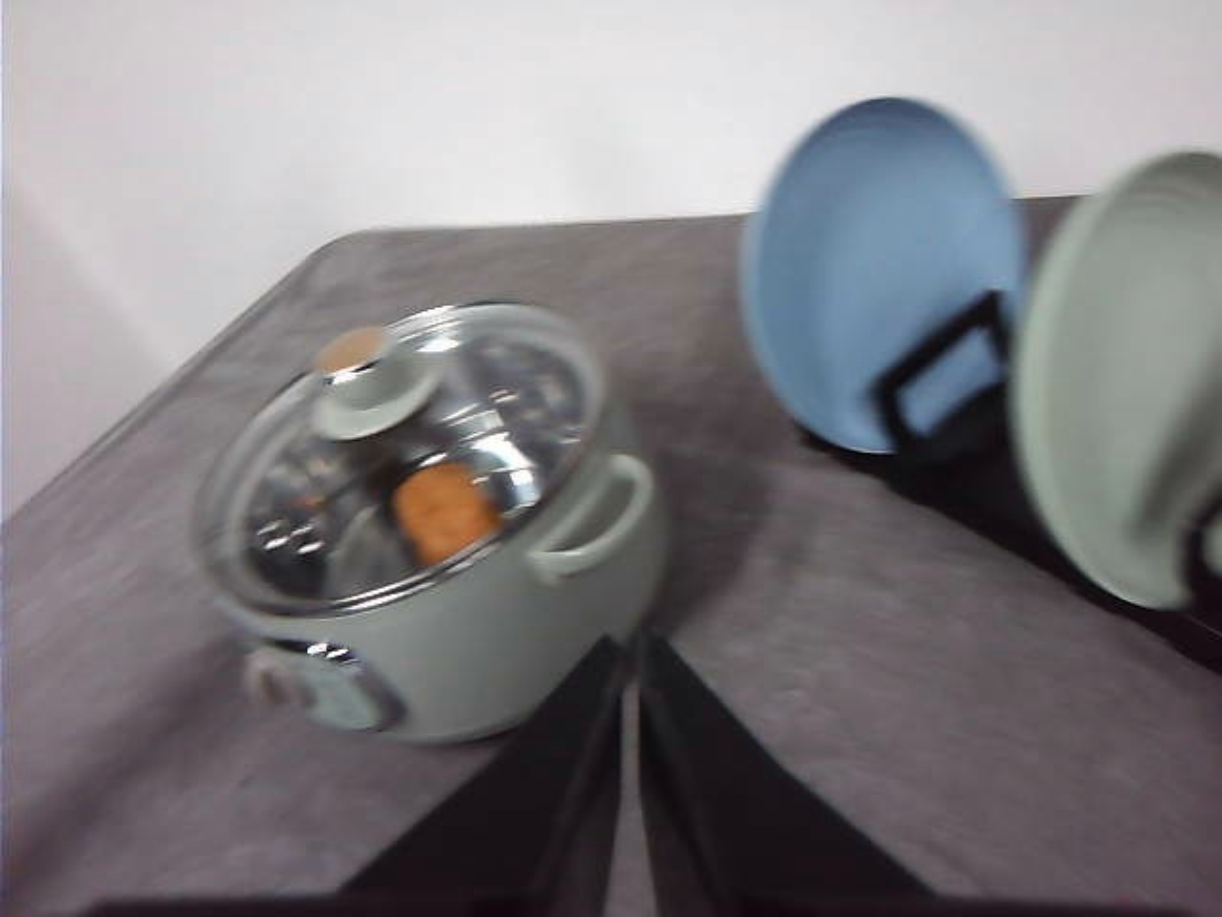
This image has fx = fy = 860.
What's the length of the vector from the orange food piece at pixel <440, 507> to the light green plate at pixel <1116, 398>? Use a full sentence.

The 3D distance between the orange food piece at pixel <440, 507> and the light green plate at pixel <1116, 398> comes to 13.7 inches.

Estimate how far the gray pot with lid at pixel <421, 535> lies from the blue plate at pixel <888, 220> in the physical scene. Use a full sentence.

The estimated distance from the gray pot with lid at pixel <421, 535> to the blue plate at pixel <888, 220> is 12.9 inches.

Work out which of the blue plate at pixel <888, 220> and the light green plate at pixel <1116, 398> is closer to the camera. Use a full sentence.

Of the blue plate at pixel <888, 220> and the light green plate at pixel <1116, 398>, the one in front from the camera's view is the light green plate.

